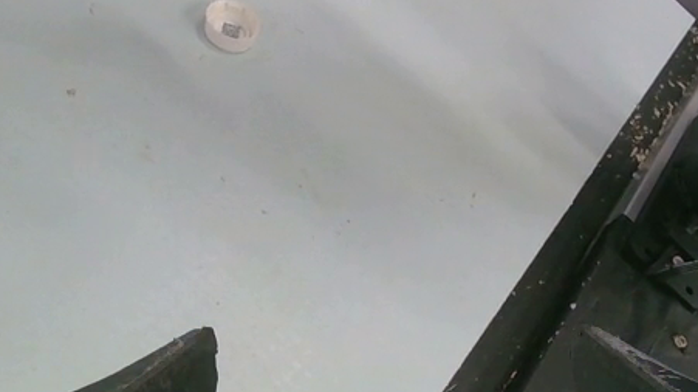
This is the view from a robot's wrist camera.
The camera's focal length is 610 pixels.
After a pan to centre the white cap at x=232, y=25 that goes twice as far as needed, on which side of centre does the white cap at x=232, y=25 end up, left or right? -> right
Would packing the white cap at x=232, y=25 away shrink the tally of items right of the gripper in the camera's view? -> no
